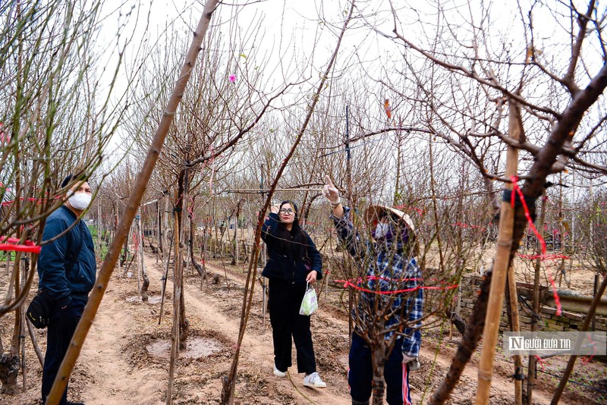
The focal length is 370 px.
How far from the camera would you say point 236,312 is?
7.21 meters

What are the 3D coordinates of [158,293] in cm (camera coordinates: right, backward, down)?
(-349, -880, 219)

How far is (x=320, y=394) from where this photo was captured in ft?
12.5

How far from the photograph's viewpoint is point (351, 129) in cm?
607

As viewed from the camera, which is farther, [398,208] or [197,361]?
[197,361]

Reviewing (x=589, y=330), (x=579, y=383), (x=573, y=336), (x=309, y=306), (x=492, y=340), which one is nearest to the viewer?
(x=492, y=340)

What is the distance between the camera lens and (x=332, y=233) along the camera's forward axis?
2660 mm

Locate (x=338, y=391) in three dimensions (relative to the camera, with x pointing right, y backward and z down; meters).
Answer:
(0.37, -3.95, 2.04)

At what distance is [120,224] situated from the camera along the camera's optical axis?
102cm

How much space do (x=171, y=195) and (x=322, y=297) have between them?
455 cm

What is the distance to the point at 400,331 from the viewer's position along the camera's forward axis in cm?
217

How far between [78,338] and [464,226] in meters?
2.93

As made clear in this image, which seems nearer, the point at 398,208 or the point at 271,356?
the point at 398,208

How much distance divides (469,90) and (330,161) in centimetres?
323

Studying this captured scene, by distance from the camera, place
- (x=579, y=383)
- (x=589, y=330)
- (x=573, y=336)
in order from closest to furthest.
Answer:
(x=573, y=336) < (x=579, y=383) < (x=589, y=330)

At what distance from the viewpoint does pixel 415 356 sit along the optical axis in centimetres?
240

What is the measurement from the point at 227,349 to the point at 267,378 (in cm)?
120

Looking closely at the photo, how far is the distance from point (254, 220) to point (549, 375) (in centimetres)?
642

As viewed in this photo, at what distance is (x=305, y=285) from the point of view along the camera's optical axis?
3.85 m

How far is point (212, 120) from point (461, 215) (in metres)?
2.63

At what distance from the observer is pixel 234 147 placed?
4.26 meters

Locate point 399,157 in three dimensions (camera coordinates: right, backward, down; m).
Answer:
(1.16, -4.44, -0.55)

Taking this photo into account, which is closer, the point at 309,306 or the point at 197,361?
the point at 309,306
